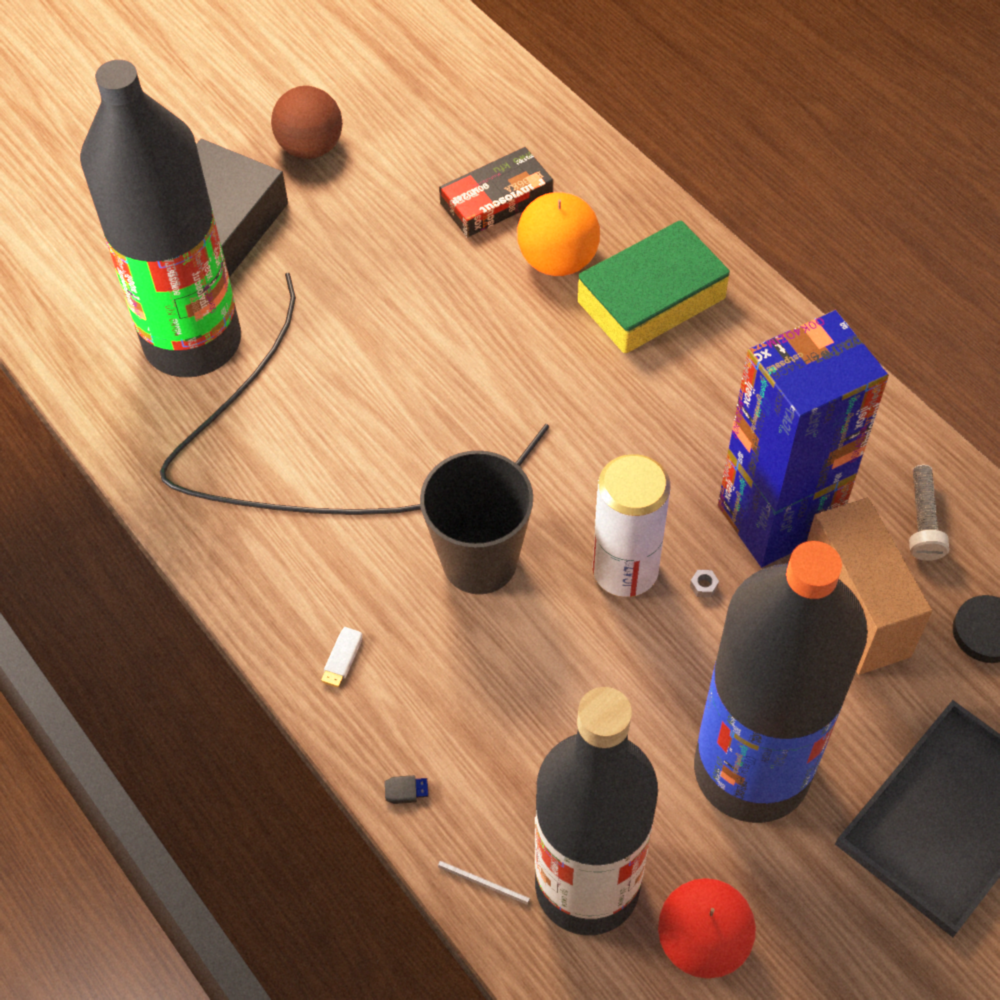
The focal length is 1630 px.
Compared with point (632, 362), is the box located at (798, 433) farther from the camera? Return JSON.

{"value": false}

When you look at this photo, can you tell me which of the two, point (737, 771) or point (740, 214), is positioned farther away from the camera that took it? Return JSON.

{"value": "point (740, 214)"}

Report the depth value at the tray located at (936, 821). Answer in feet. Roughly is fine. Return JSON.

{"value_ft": 4}

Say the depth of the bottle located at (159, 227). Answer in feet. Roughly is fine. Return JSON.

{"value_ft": 4}

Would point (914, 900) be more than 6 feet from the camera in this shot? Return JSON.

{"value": false}

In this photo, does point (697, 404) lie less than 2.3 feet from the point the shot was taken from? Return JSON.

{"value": false}

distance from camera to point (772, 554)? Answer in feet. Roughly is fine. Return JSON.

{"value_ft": 4}

